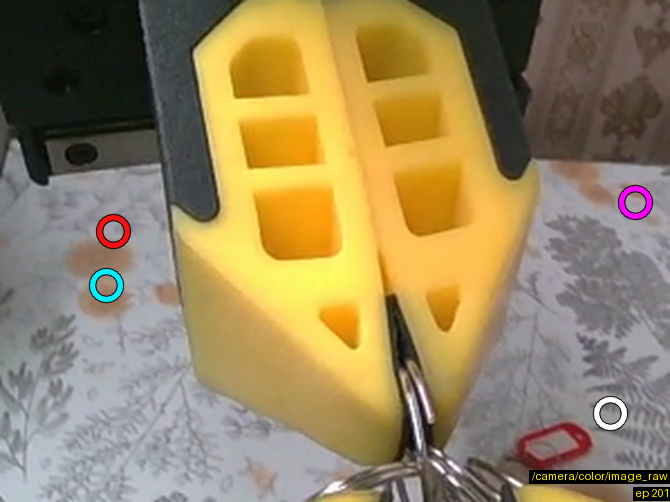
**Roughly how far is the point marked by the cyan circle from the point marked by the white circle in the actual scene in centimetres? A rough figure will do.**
approx 31 centimetres

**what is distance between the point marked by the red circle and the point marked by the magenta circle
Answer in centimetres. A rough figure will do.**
My estimate is 41 centimetres.

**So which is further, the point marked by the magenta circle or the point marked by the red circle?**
The point marked by the magenta circle is the farther one.

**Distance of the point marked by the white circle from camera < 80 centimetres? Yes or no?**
Yes

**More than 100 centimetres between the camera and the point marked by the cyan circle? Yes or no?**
No

